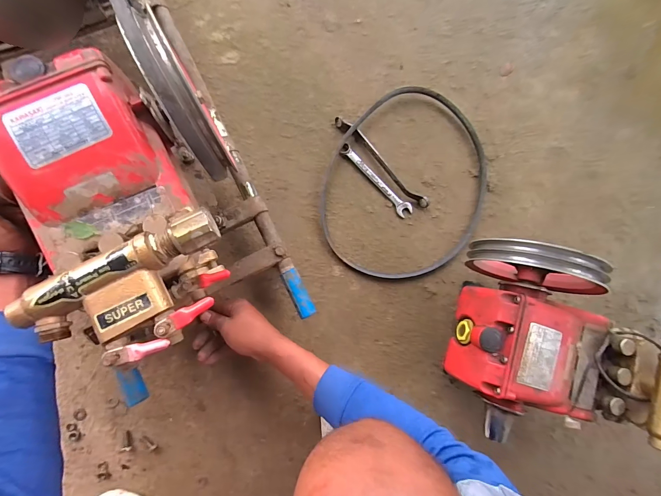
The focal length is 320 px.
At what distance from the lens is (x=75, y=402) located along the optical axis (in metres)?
0.506

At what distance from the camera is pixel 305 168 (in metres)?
0.568

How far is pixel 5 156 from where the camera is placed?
299 millimetres

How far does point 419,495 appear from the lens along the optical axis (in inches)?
5.95

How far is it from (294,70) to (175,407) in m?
0.629

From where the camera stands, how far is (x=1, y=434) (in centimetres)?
27.4

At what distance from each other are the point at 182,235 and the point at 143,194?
11.3cm

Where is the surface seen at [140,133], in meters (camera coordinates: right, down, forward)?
(-0.194, -0.117, 0.326)

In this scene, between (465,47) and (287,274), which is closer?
(287,274)

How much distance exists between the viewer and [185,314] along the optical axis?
0.820 ft

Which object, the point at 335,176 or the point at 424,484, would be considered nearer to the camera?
the point at 424,484

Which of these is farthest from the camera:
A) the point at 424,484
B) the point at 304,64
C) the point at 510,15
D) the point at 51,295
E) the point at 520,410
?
the point at 510,15

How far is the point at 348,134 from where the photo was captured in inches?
22.64

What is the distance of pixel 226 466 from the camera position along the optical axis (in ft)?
1.777

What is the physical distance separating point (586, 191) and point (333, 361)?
0.615 meters

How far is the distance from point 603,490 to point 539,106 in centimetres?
76.5

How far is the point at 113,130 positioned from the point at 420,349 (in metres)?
0.559

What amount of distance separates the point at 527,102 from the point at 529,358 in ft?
1.670

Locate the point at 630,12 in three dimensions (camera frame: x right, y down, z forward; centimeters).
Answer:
(67.6, -52.9, 71.6)

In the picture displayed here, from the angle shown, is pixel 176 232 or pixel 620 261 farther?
pixel 620 261

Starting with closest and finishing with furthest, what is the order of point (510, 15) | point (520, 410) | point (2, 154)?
1. point (2, 154)
2. point (520, 410)
3. point (510, 15)

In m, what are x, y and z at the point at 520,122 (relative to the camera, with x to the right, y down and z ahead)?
(0.377, -0.249, 0.633)

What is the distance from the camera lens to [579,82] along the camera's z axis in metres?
0.671
